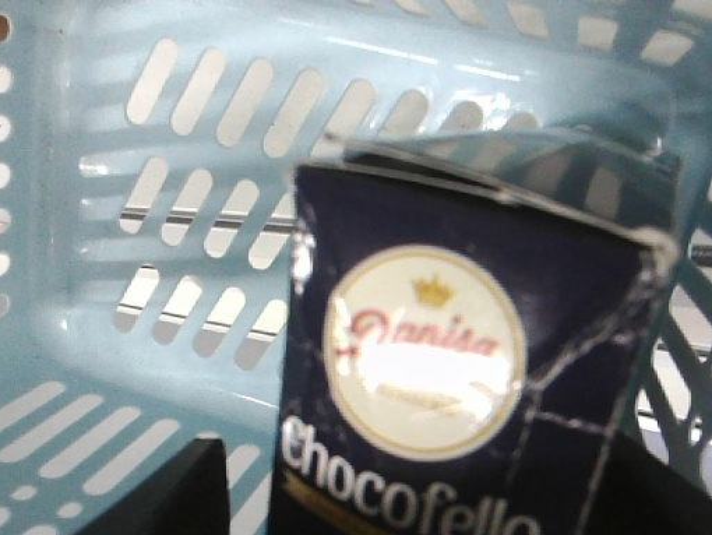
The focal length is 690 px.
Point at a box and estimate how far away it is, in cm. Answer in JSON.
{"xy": [443, 421], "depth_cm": 8.0}
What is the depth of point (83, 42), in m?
0.25
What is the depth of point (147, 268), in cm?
27.2
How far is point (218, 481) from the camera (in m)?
0.11
